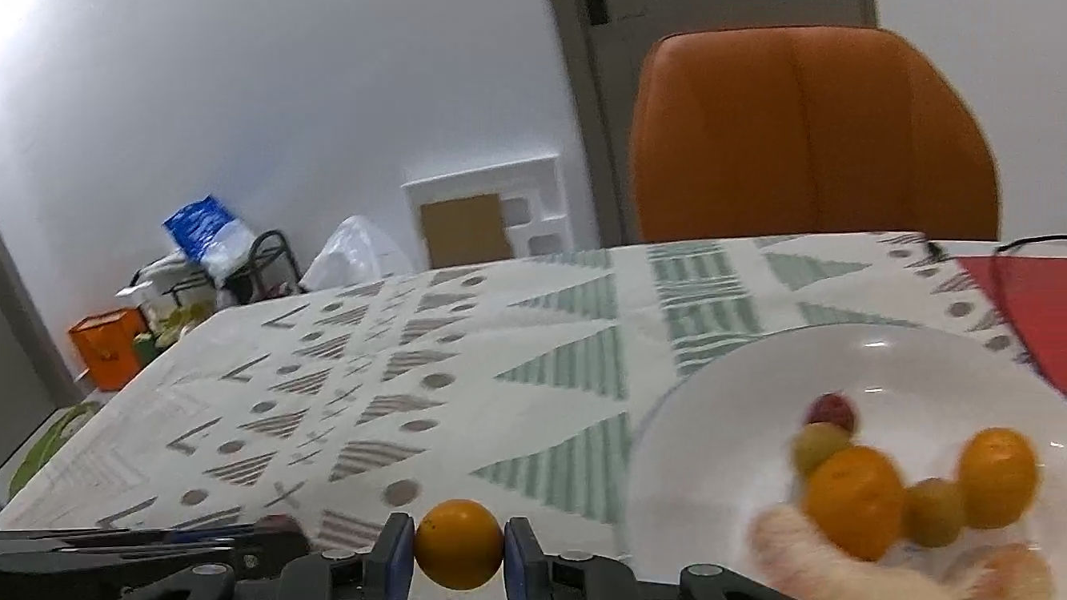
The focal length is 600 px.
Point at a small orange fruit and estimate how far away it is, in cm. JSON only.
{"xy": [456, 537], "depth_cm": 12.6}
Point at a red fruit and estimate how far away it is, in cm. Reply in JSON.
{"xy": [830, 408], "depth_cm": 21.2}
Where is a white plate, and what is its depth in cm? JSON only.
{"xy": [710, 455], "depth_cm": 21.7}
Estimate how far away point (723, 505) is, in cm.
20.8
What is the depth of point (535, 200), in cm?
161.0
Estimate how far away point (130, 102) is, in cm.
169.0
